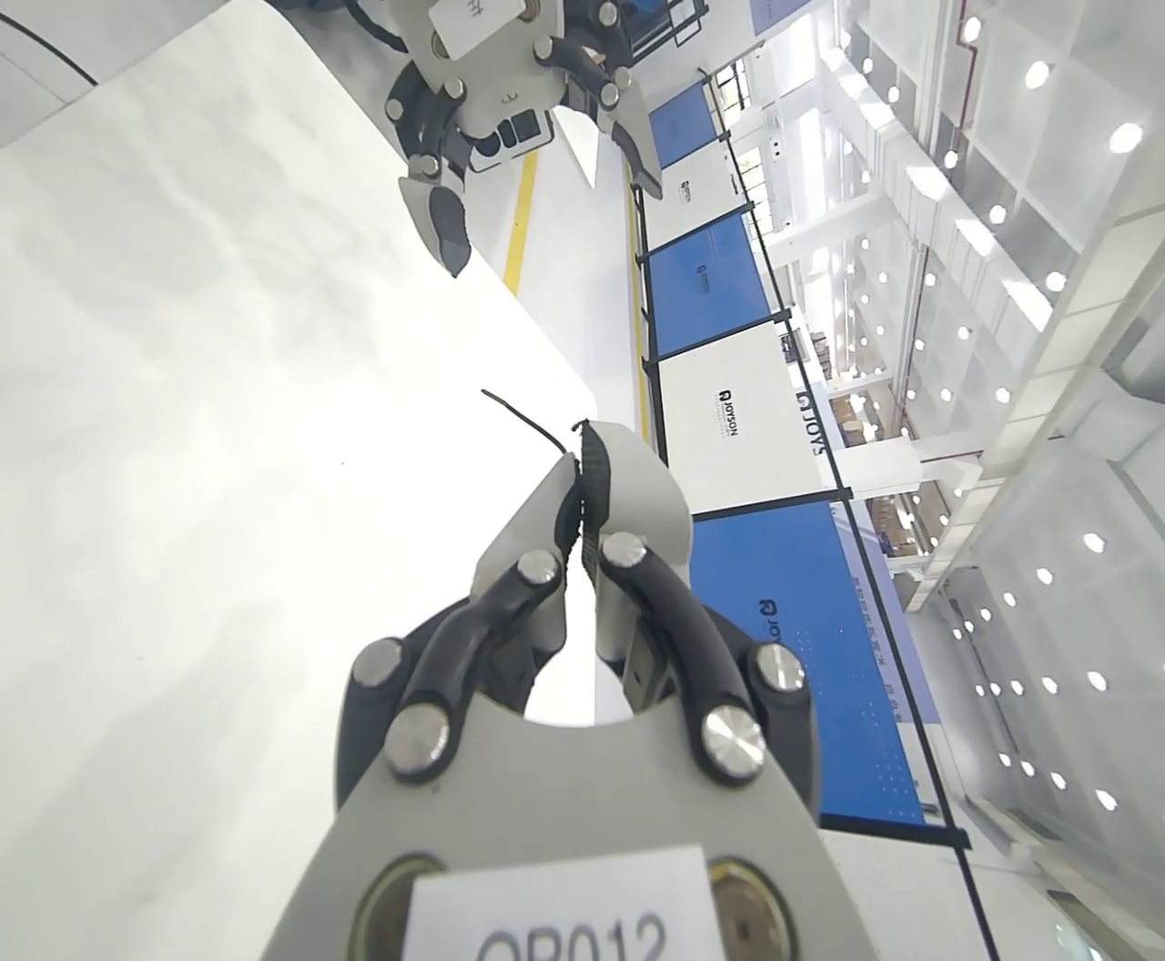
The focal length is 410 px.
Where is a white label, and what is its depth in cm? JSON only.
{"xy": [644, 905], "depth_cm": 4.3}
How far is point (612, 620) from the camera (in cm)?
8.5
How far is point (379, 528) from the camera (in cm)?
31.1
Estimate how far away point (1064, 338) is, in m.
3.13
